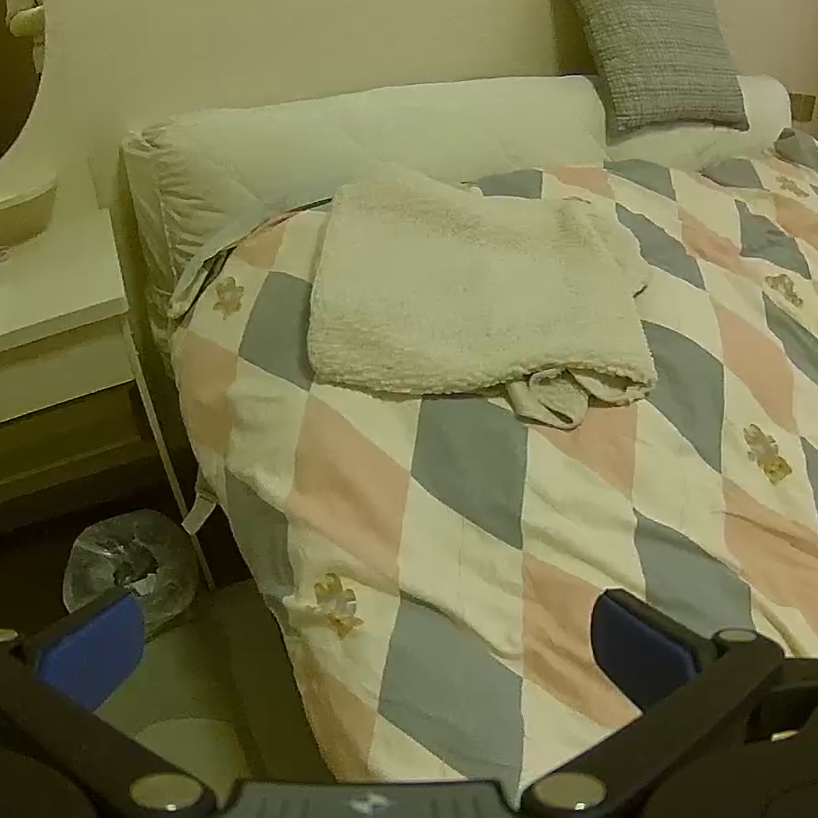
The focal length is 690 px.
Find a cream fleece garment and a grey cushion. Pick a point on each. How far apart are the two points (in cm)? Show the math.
Cream fleece garment: pixel (465, 292), depth ≈ 78.9 cm
Grey cushion: pixel (655, 42), depth ≈ 110.4 cm
Difference in the image plane ≈ 73.4 cm
Depth difference = 110.4 − 78.9 = 31.5 cm
Distance = √(difference in the image plane² + depth difference²) = √(73.4² + 31.5²) = 79.9 cm
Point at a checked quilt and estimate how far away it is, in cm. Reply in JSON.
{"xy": [705, 430], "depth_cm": 72.8}
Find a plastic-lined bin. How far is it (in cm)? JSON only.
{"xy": [130, 554], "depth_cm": 126.3}
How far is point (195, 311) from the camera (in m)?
0.94
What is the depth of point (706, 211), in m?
1.03
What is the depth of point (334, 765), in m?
0.55
